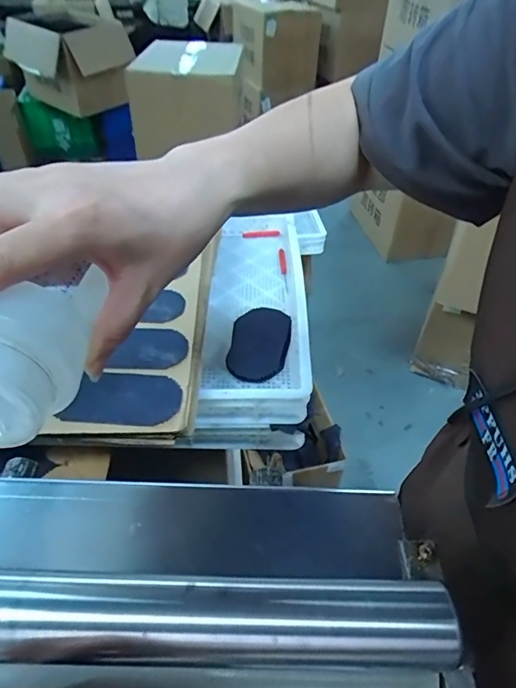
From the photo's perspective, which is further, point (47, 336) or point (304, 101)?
point (304, 101)

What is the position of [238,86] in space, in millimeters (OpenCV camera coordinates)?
(-85, -1144, 2019)

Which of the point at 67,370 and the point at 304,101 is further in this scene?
the point at 304,101

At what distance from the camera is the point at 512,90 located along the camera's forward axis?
10.44 inches

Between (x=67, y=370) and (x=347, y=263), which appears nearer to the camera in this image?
(x=67, y=370)

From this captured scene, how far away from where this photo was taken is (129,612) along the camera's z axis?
0.21 meters

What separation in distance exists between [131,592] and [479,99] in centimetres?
34.4

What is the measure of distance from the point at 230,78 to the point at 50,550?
2.02 meters

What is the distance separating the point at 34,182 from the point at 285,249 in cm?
61.7

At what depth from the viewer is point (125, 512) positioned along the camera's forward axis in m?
0.29

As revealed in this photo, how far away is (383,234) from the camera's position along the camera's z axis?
6.611ft

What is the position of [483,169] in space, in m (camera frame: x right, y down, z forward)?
(0.157, -0.121, 0.315)

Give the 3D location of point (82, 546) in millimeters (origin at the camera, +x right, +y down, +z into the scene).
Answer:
(-105, 121, 272)

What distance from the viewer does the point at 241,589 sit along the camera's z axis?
0.737 feet

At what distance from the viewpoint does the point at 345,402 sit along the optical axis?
1502 millimetres

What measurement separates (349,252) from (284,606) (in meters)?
1.87

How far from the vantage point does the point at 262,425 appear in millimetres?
547

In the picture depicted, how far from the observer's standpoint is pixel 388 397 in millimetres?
1543

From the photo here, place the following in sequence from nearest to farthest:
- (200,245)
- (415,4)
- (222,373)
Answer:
(200,245) → (222,373) → (415,4)

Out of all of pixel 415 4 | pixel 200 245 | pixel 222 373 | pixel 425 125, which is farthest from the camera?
pixel 415 4

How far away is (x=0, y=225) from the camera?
0.683 feet

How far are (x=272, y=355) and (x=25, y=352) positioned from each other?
0.42m

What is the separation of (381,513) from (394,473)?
1.13 metres
